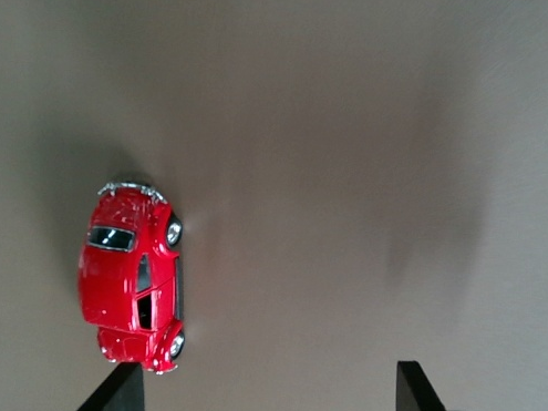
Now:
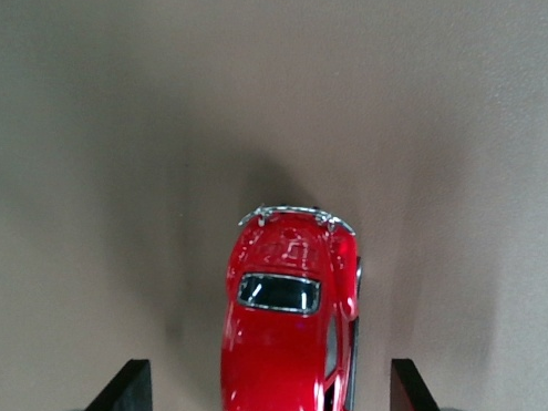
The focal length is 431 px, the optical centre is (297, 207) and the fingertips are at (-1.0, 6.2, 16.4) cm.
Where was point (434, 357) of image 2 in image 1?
[229, 282]
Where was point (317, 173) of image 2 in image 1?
[150, 159]
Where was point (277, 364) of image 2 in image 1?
[111, 280]
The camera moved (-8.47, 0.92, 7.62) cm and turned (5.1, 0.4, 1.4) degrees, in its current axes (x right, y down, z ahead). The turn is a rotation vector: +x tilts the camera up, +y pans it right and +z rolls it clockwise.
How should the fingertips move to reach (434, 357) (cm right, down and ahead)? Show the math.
Same point in image 1: (229, 282)
Lens distortion: small
Without the rotation = (229, 282) rotated by (-5.1, -0.4, -1.4) degrees = (227, 324)
Disparity in x = 227 − 434 = -207 px
Pixels from centre = 227 − 297 = -70 px
Depth = (focal length × move right − pixels from centre × move ahead) / disparity = (431 × (-8.47) − (-70) × 7.62) / (-207) = (-3650.57 − (-533.4)) / (-207) = -3117.17 / (-207) = 15.1 cm
Right of the camera = (x − centre x) × depth / focal length = (434 − 297) × 15.1 / 431 = 4.8 cm
Down from the camera = (y − centre y) × depth / focal length = (357 − 207) × 15.1 / 431 = 5.3 cm
From the fingertips = (right, down, depth) − fingertips = (4.8, 5.3, 15.1) − (-1.0, 6.2, 16.4) = (5.8, -0.9, -1.3) cm
Would closing now pinch that exact spot? no
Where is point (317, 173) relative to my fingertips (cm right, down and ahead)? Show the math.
Same point in image 1: (150, 159)
Lens distortion: small
Without the rotation = (150, 159) rotated by (-5.1, -0.4, -1.4) degrees = (147, 201)
Disparity in x = 147 − 317 = -170 px
Pixels from centre = 147 − 297 = -150 px
Depth = (focal length × move right − pixels from centre × move ahead) / disparity = (431 × (-8.47) − (-150) × 7.62) / (-170) = (-3650.57 − (-1143)) / (-170) = -2507.57 / (-170) = 14.8 cm
Right of the camera = (x − centre x) × depth / focal length = (317 − 297) × 14.8 / 431 = 0.7 cm
Down from the camera = (y − centre y) × depth / focal length = (173 − 207) × 14.8 / 431 = -1.2 cm
From the fingertips = (right, down, depth) − fingertips = (0.7, -1.2, 14.8) − (-1.0, 6.2, 16.4) = (1.7, -7.4, -1.6) cm
Would closing now pinch that exact spot? no
